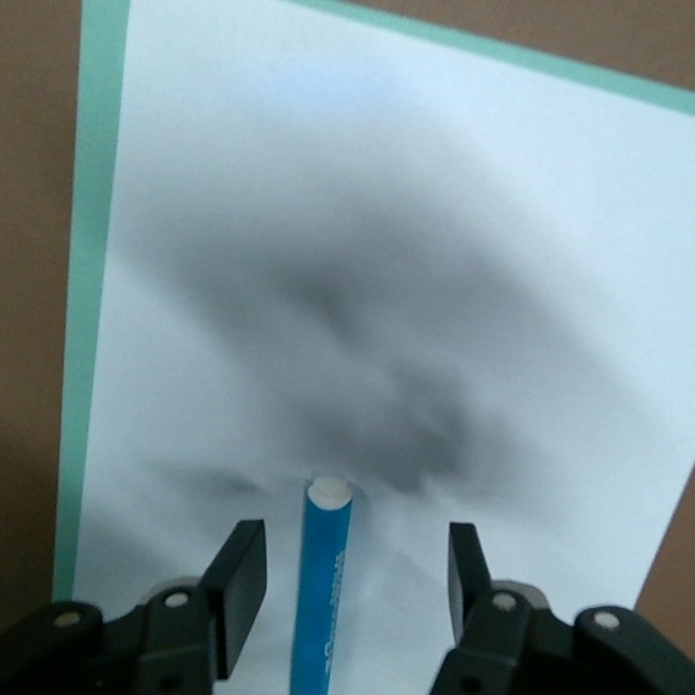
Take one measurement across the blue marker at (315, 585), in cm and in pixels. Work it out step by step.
Actual size: about 1.5 cm
Opposite edges: (299, 584), (341, 588)
Apparent size = sqrt((341 - 299)^2 + (588 - 584)^2) = 42 px
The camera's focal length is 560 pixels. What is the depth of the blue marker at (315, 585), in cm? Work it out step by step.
Depth = focal length * actual size / apparent size = 560 * 1.5 / 42 = 20.0 cm
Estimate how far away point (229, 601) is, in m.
0.124
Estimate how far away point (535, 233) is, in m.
0.177
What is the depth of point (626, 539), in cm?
20.8
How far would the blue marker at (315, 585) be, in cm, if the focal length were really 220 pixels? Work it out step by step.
Depth = focal length * actual size / apparent size = 220 * 1.5 / 42 = 7.9 cm
